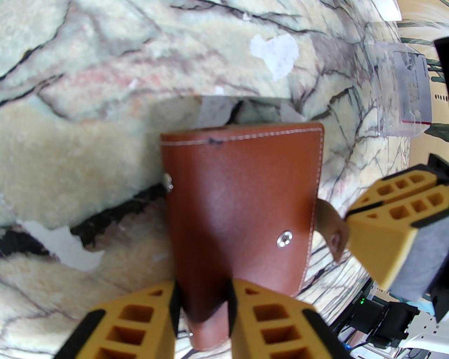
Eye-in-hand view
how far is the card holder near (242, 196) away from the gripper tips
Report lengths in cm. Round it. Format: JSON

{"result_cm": 4}

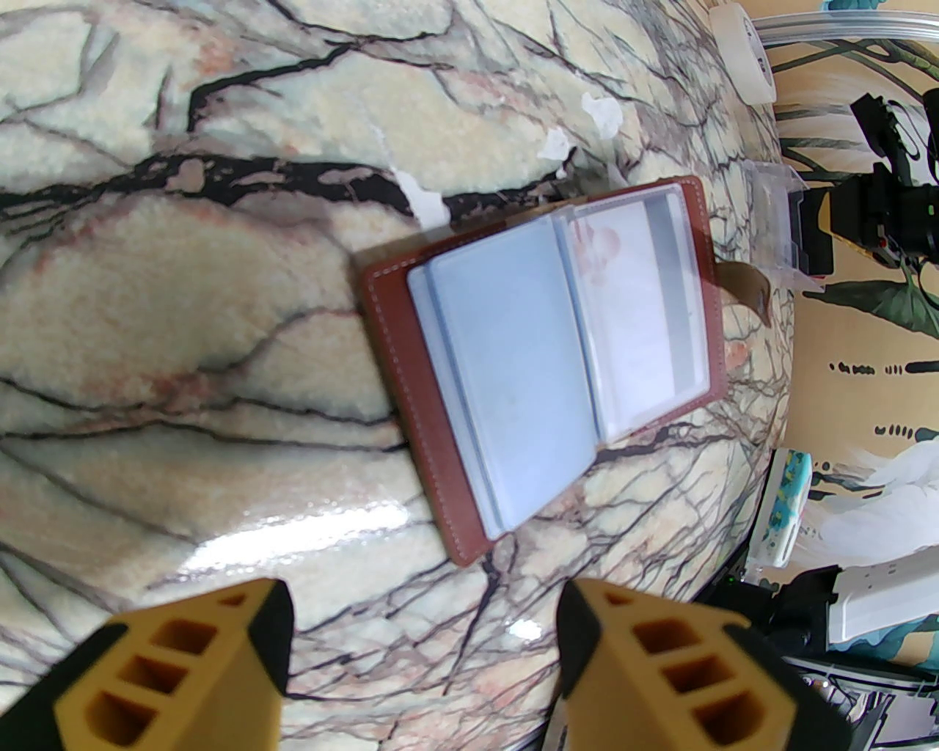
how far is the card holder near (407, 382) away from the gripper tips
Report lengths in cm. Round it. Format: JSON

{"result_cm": 6}

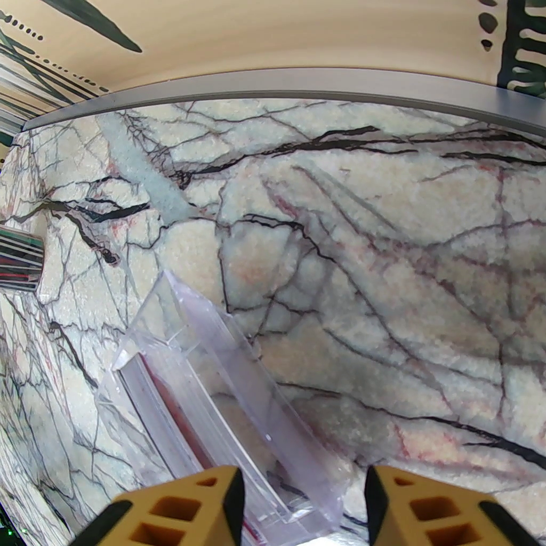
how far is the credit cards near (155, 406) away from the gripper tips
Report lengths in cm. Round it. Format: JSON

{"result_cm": 6}

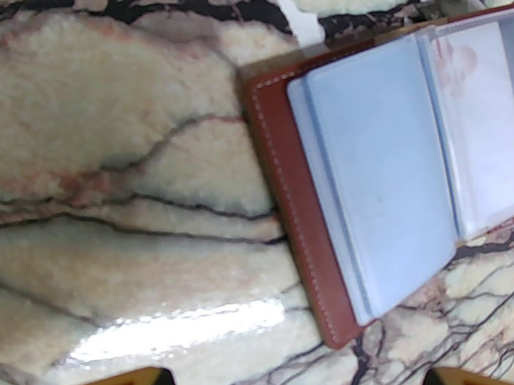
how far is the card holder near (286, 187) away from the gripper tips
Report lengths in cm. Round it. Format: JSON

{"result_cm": 6}

